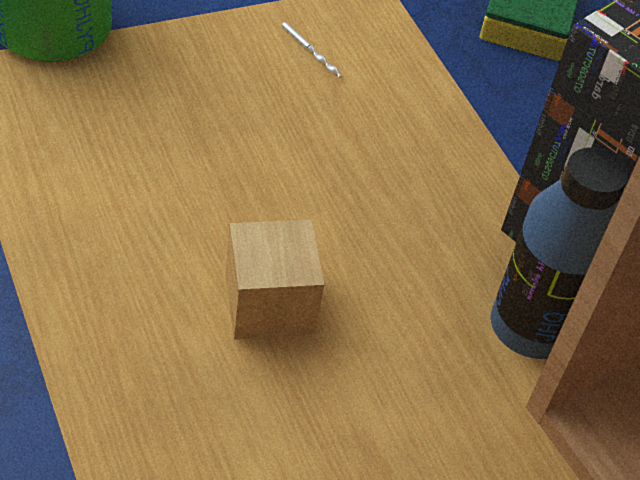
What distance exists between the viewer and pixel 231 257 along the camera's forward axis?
25.19 inches

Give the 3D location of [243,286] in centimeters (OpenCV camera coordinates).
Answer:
(-4.0, 2.4, 61.4)

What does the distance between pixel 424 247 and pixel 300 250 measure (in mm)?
102

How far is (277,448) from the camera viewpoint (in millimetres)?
607

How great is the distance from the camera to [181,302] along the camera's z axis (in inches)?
25.96

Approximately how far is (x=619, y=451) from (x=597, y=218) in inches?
4.92

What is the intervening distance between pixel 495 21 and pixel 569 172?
0.887ft

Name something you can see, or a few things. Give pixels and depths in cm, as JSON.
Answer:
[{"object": "bottle", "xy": [556, 251], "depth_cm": 59.5}]

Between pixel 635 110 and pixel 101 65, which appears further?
pixel 101 65

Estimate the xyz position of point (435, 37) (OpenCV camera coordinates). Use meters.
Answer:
(0.081, -0.142, 0.832)

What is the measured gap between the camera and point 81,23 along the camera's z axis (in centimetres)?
75.1

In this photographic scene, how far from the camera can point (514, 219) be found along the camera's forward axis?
0.705 meters

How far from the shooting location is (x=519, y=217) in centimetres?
70.1

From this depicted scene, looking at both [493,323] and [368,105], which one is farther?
[368,105]

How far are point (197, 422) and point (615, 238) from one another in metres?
0.233

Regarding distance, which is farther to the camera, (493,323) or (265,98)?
(265,98)

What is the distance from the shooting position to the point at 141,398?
617mm

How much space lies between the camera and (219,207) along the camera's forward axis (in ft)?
2.321
